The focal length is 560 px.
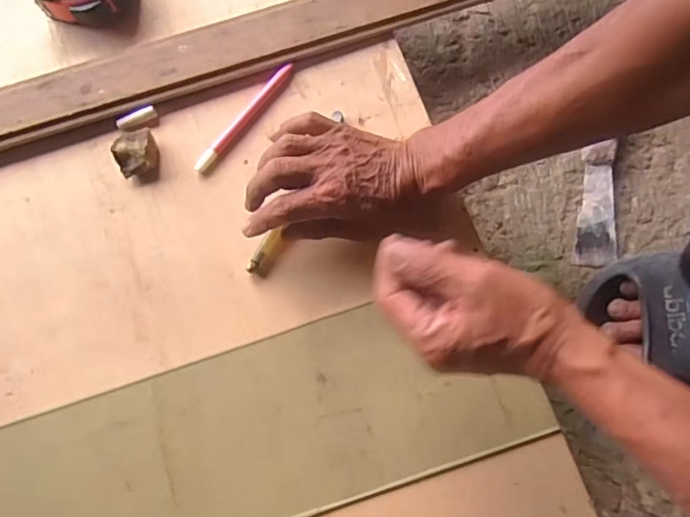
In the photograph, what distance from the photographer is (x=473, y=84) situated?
56.2 centimetres

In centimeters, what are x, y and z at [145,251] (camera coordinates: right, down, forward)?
(-17.6, -0.6, 49.9)

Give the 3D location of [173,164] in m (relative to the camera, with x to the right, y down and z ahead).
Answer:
(-0.156, -0.086, 0.513)

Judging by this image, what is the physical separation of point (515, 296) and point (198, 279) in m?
0.282

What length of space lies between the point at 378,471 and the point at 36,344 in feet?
1.019

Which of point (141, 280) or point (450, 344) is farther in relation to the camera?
point (141, 280)

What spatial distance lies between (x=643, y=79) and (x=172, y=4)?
1.369 feet

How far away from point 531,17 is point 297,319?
0.387m

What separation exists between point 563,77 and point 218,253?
0.307 m

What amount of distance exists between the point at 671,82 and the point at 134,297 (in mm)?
434

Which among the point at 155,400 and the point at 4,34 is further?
the point at 4,34

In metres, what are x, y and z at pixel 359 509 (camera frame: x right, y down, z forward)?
(0.012, 0.202, 0.451)

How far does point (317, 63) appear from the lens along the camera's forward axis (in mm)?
520

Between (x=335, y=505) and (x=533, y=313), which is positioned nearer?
(x=533, y=313)

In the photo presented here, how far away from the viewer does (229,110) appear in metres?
0.518

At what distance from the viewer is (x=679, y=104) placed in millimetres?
360

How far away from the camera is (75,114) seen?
0.507 m

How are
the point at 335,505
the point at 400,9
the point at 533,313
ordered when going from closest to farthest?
the point at 533,313
the point at 335,505
the point at 400,9

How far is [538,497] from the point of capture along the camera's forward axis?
44.7 cm

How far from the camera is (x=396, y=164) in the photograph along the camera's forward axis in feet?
1.473

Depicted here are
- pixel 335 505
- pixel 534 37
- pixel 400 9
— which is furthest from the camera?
pixel 534 37

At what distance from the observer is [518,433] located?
0.454 m

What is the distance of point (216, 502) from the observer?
0.457m
